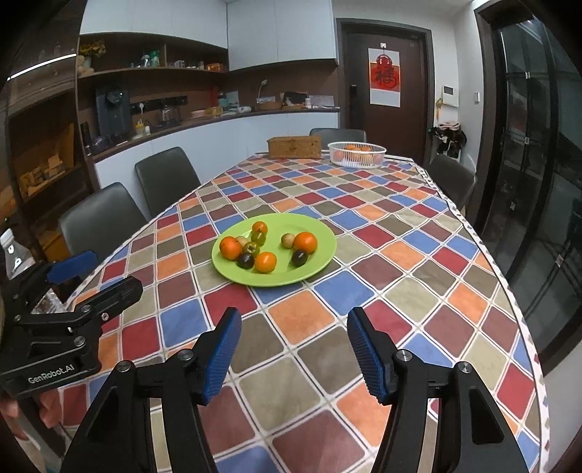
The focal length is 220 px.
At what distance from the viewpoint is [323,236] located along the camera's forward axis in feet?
1.328

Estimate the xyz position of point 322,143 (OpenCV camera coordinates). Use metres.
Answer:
(0.168, -0.644, 1.236)

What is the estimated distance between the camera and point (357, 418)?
0.169 meters

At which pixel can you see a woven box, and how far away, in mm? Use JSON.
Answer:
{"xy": [294, 146], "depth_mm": 973}

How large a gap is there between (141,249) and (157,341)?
11.47 inches

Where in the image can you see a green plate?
[320,233]

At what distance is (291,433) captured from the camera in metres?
0.162

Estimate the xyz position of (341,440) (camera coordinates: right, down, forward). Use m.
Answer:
(0.044, 0.179, 0.153)

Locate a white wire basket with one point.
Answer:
[357, 154]

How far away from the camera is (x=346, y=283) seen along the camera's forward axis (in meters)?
0.329

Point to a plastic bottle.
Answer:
[15,255]

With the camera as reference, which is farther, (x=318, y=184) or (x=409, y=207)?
(x=318, y=184)

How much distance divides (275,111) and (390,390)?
2177mm

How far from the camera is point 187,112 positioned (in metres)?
1.599

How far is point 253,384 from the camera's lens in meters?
0.208

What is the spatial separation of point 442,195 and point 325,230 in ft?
1.577

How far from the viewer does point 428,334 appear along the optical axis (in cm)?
23.9

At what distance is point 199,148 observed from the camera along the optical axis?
4.417 feet

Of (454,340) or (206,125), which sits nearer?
(454,340)

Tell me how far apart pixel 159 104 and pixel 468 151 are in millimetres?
2651

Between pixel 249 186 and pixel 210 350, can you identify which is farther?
pixel 249 186
